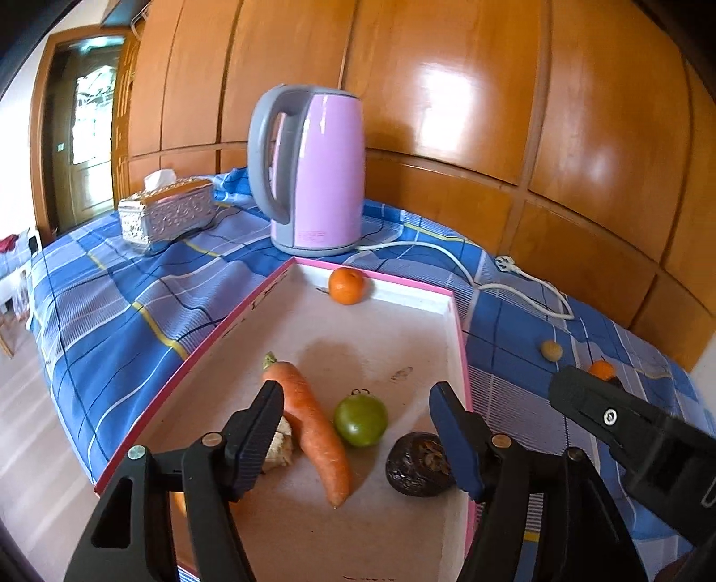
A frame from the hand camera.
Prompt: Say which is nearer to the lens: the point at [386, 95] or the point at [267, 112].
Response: the point at [267, 112]

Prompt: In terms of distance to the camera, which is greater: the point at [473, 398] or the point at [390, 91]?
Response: the point at [390, 91]

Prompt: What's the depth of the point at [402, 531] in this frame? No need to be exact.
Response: 12 cm

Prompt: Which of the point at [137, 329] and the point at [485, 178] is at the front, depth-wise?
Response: the point at [137, 329]

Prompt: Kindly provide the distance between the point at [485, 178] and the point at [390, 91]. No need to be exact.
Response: 25 cm

